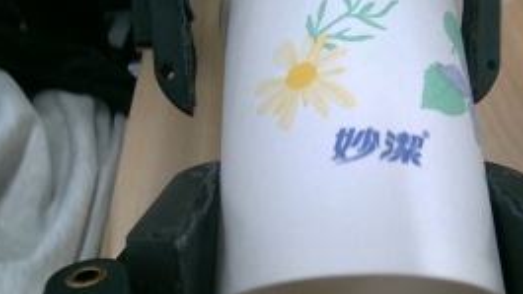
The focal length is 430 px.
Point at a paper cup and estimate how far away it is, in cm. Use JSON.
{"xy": [360, 265], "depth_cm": 6.4}
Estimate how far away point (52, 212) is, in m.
0.24
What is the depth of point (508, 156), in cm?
24.6
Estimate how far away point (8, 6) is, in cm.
29.1
